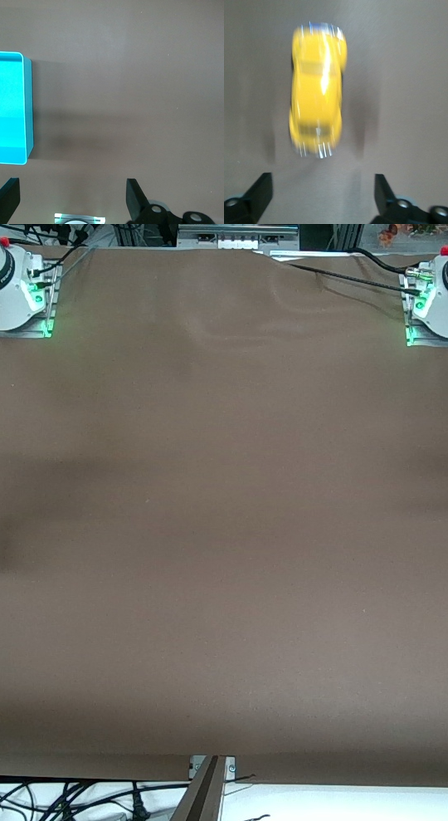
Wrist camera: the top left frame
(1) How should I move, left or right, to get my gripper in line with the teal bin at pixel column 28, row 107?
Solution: Left
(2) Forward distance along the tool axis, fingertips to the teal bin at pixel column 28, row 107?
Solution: 39.0 centimeters
